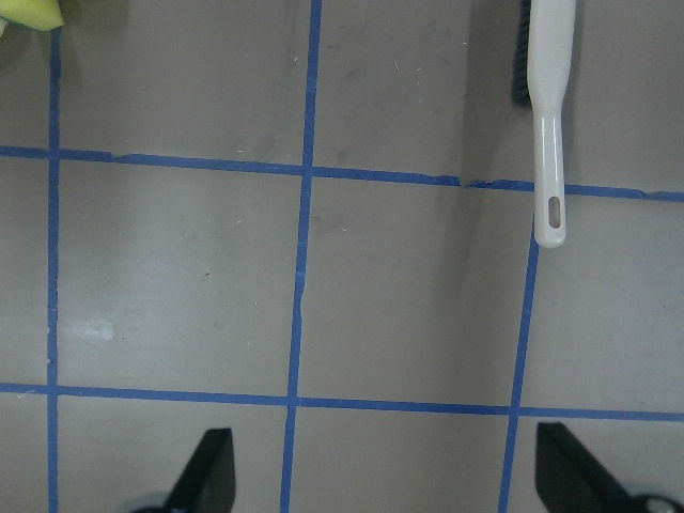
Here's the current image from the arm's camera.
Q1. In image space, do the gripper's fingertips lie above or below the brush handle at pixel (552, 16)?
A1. The gripper's fingertips appear below the brush handle at pixel (552, 16) in the picture.

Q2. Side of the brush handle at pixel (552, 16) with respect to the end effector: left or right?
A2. It's right for the brush handle at pixel (552, 16).

